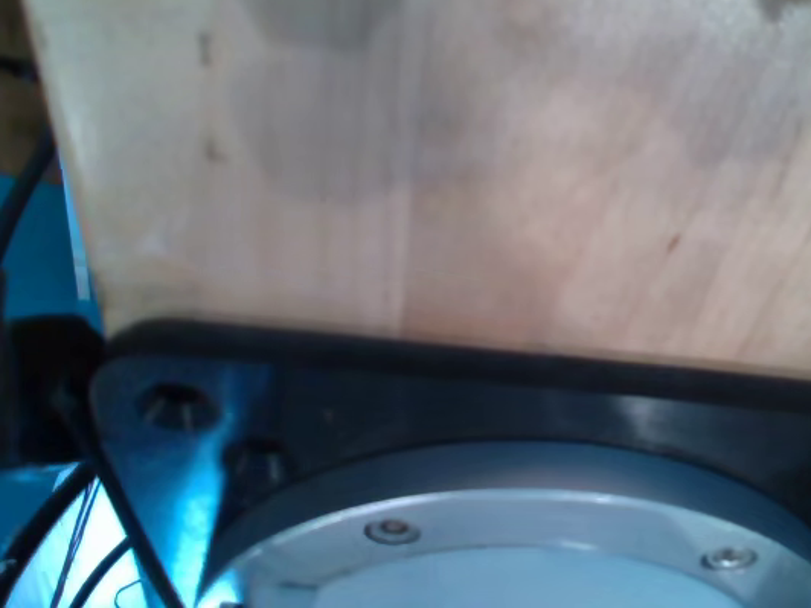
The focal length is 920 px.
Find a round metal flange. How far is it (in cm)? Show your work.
Position in the image: (564, 524)
Edges: (235, 525), (804, 525)
Span in pixels = 804 - 235 = 569 px
True span ≈ 9.2 cm
Depth = focal length * true span / span in pixels = 920 * 9.2 / 569 = 14.9 cm
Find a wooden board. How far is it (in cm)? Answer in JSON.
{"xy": [625, 116], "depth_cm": 10.6}
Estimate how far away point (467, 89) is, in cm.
10.4
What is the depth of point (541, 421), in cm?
13.8
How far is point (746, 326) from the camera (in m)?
0.13
